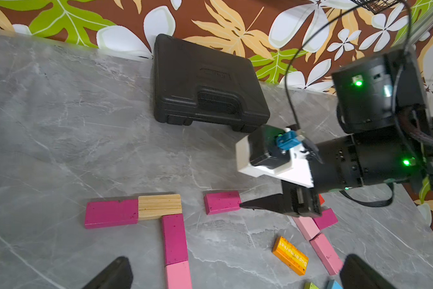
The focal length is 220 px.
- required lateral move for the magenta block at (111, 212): Left
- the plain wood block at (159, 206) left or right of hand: Left
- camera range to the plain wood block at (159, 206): 31.0 centimeters
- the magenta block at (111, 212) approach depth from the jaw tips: 15.2 centimeters
